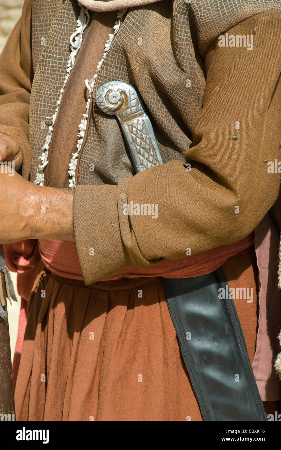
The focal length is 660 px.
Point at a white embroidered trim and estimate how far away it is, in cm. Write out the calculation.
Location: (86, 115)
Opposite edges: (69, 186), (119, 9)
Size in the image = √((119 − 69)² + (186 − 9)²) = 184 px
Real size ≈ 30.0 cm
Distance = focal length × real size ÷ size in the image = 660 × 30.0 ÷ 184 = 107.6 cm
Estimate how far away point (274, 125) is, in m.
0.98
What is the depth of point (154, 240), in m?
0.97
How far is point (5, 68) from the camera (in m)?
1.26
